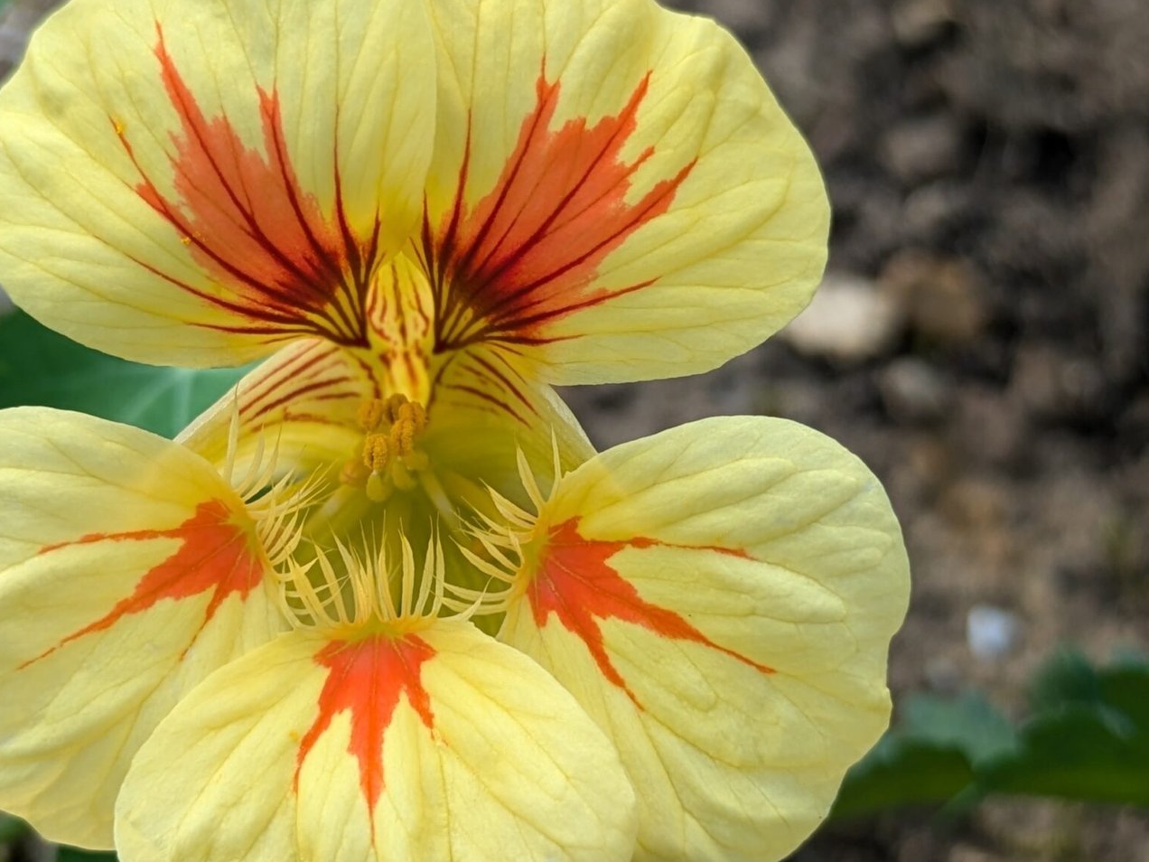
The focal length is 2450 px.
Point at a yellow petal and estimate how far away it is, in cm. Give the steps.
Position in the image: (377, 819)
Edges: (116, 819), (630, 819)
Size in pixels = 630 - 116 = 514 px
Actual size ~ 2.5 cm
Distance from the camera = focal length * actual size / size in pixels = 2450 * 2.5 / 514 = 11.9 cm
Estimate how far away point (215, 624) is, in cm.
13.0
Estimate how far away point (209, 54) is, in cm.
12.2
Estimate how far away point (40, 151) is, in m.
0.12
